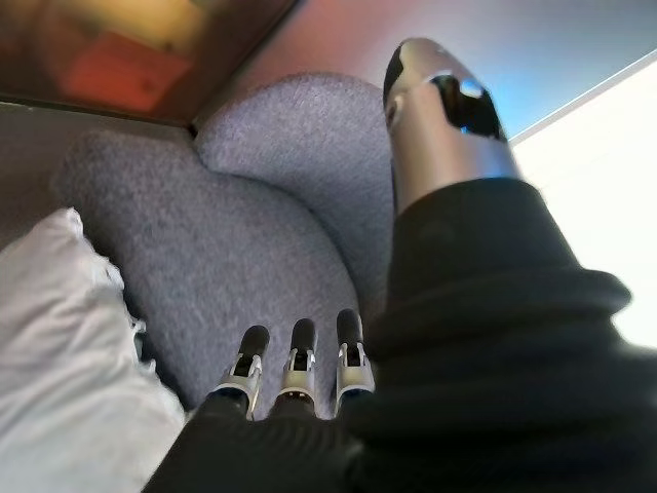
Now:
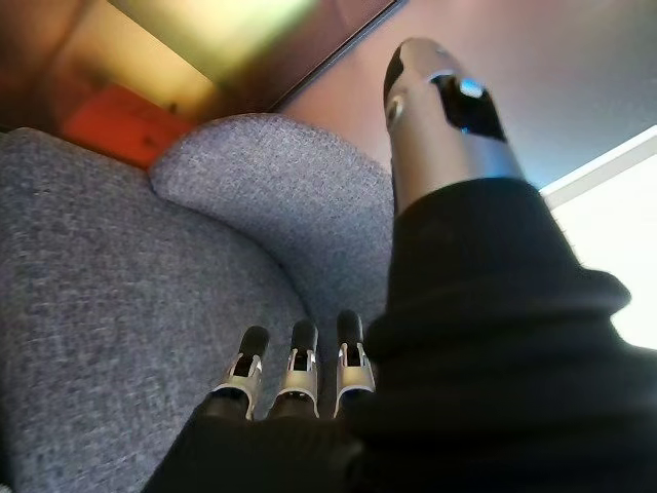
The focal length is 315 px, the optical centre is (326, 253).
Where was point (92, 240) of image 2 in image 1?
[188, 229]
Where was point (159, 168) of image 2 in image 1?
[207, 144]
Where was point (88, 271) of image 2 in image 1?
[196, 256]
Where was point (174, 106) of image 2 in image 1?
[169, 45]
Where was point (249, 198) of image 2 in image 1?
[284, 157]
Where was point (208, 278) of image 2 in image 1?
[269, 240]
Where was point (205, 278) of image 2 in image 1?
[267, 240]
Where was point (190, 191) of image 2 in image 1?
[236, 161]
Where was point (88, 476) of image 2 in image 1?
hidden
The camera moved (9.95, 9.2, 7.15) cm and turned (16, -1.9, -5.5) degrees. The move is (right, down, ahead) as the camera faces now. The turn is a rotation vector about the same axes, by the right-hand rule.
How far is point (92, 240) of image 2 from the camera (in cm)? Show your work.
Same point in image 1: (188, 229)
Lens distortion: small
With the camera's turn undone = (188, 229) rotated by (-16, 1.9, 5.5) degrees = (197, 305)
Disparity in x = 197 - 92 = 105 px
Pixels from centre = 197 - 326 = -129 px
Depth = (focal length × move right - pixels from centre × move ahead) / disparity = (315 × 9.95 - (-129) × 7.15) / 105 = (3134.25 - (-922.35)) / 105 = 4056.6 / 105 = 38.6 cm
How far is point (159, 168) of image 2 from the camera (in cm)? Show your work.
Same point in image 1: (207, 144)
Lens distortion: small
With the camera's turn undone = (207, 144) rotated by (-16, 1.9, 5.5) degrees = (231, 227)
Disparity in x = 231 - 159 = 72 px
Pixels from centre = 231 - 326 = -95 px
Depth = (focal length × move right - pixels from centre × move ahead) / disparity = (315 × 9.95 - (-95) × 7.15) / 72 = (3134.25 - (-679.25)) / 72 = 3813.5 / 72 = 53.0 cm
